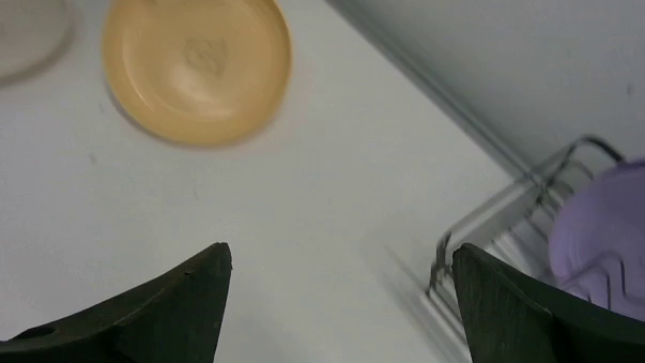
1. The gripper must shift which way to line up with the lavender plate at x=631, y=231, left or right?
Right
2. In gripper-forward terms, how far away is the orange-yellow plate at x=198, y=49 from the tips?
35 centimeters
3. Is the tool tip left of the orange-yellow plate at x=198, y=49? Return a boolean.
False
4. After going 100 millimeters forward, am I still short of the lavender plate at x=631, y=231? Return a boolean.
True
